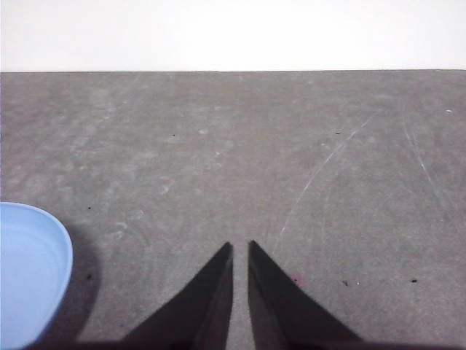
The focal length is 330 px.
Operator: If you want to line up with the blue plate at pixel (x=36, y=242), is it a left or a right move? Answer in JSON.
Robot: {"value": "left"}
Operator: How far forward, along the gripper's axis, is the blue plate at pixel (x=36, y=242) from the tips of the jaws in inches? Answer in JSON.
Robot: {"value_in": 5.0}
